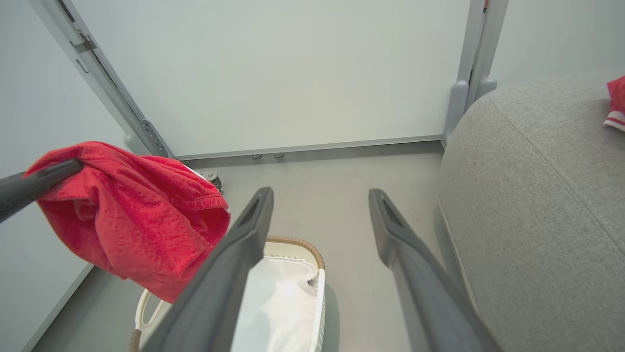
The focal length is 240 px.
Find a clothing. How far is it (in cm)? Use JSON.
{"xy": [137, 215], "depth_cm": 21.5}
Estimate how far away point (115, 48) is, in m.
0.643
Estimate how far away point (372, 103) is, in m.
0.669
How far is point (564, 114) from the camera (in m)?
0.263
